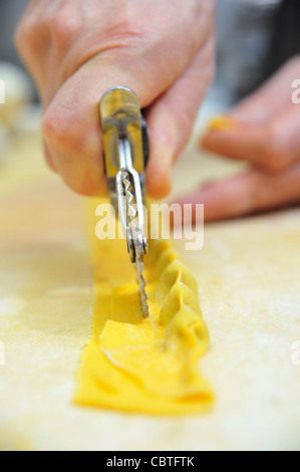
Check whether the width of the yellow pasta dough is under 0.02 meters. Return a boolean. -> False
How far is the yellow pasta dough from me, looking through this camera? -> 0.304 meters.
